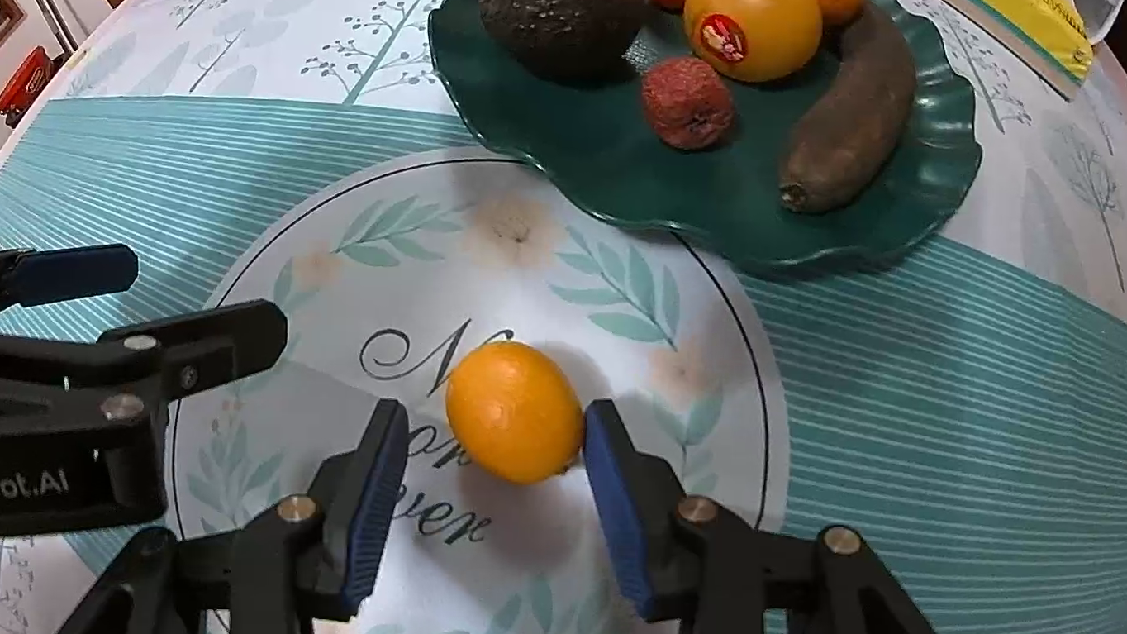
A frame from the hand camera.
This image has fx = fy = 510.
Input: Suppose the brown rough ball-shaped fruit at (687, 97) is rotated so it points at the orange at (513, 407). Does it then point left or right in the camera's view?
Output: left
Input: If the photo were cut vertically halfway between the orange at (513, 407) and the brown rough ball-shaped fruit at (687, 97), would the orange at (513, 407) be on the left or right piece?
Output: left
